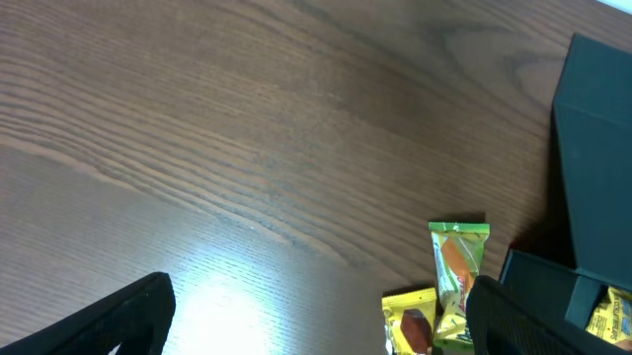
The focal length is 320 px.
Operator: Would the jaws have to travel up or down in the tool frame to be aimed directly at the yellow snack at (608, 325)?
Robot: down
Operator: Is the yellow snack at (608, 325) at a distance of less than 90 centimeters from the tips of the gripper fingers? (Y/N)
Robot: Y
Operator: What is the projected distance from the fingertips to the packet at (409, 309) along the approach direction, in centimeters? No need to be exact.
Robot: 15
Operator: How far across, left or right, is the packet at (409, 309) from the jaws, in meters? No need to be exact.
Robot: 0.09 right
